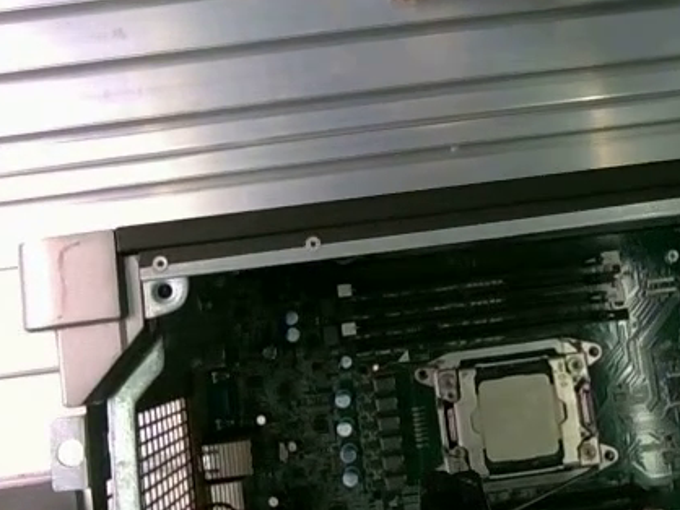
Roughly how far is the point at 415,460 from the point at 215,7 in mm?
295

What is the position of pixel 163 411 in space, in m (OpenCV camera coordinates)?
(-0.077, 0.069, 0.295)

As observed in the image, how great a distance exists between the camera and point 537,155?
1.241 feet

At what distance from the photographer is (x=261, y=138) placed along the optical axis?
396mm

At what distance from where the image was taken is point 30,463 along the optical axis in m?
0.395

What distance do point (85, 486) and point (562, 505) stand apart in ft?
0.774

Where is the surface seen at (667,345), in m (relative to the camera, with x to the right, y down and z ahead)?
(0.180, 0.050, 0.338)

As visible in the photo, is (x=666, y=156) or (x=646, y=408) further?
(x=666, y=156)

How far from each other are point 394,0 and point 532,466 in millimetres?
285

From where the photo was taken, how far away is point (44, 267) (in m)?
0.218

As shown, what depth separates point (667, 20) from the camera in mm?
376

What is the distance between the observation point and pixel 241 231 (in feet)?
0.697

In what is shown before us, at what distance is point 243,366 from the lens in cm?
36.0

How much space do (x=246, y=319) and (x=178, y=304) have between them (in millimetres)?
149

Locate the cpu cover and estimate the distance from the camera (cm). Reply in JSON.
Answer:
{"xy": [448, 416], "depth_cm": 34.1}

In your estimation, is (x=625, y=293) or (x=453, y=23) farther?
(x=453, y=23)

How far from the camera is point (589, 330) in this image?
34.3cm

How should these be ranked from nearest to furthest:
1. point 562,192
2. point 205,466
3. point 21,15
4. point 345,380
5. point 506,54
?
point 562,192
point 205,466
point 345,380
point 506,54
point 21,15
